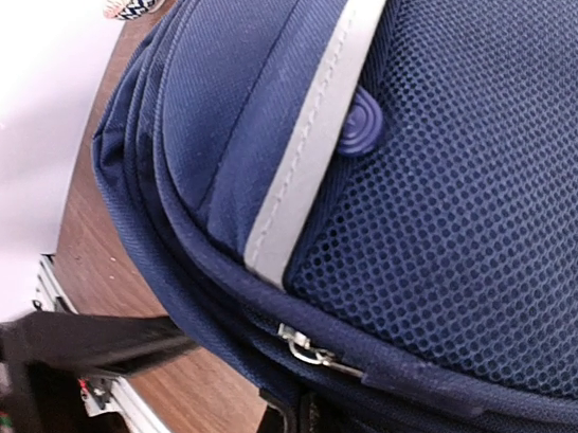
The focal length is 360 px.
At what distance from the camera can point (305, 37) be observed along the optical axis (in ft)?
0.26

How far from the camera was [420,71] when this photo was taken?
0.236 ft

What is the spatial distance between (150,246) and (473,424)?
0.09 metres

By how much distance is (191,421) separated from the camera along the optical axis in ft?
1.00

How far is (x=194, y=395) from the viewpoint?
304 mm

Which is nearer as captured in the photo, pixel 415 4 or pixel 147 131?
pixel 415 4

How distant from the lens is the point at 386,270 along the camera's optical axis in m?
0.07

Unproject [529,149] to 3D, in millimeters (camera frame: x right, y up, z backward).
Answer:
(51, 14, -64)

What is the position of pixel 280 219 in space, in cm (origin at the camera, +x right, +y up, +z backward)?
(-0.2, -0.1, -7.1)

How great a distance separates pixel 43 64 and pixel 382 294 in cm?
58.8

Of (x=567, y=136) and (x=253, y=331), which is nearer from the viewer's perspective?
(x=567, y=136)

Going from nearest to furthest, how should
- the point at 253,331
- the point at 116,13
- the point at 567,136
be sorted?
the point at 567,136
the point at 253,331
the point at 116,13

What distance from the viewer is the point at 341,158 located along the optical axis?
7.2 centimetres

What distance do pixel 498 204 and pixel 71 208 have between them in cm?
57.1

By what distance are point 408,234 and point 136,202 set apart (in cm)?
7.5

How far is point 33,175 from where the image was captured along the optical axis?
48.2 cm

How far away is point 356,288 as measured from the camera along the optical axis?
6.9 cm

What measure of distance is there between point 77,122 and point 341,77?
56.5 cm

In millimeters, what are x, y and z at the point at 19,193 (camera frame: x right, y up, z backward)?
(-445, 35, -477)

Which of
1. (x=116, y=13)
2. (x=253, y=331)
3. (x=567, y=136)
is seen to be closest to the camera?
(x=567, y=136)

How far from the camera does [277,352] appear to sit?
0.264ft

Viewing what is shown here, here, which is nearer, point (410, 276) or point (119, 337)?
point (410, 276)

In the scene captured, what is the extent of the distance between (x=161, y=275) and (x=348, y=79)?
0.219 ft
